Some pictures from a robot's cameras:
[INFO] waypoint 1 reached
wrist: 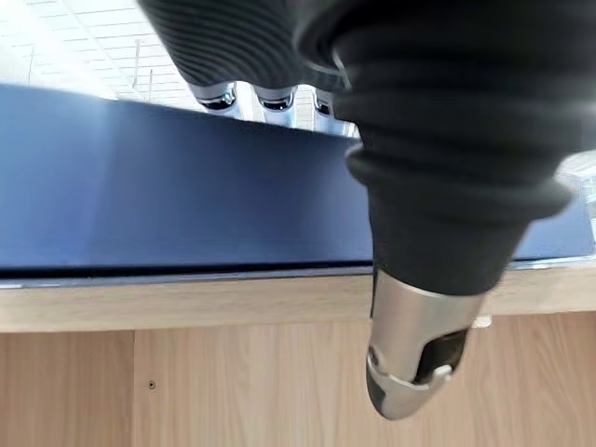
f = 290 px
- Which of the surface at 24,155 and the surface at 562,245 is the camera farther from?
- The surface at 562,245
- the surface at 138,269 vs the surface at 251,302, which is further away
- The surface at 251,302
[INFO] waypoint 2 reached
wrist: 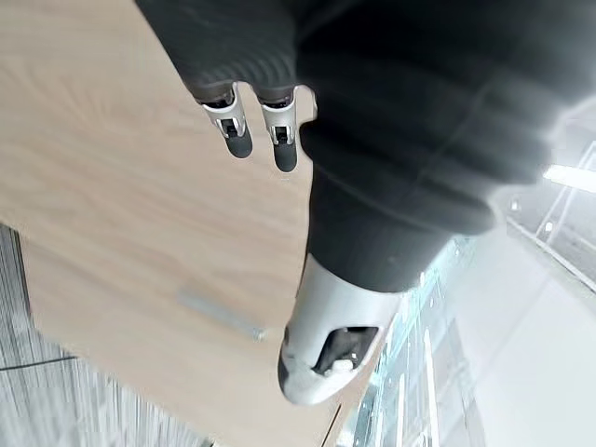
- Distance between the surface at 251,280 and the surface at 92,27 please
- 421 millimeters
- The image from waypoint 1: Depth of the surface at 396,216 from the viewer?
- 61 millimeters
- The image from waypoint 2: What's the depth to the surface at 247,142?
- 212 millimeters
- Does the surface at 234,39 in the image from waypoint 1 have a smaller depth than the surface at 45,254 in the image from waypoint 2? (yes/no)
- Yes
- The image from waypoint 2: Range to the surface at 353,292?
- 80 millimeters
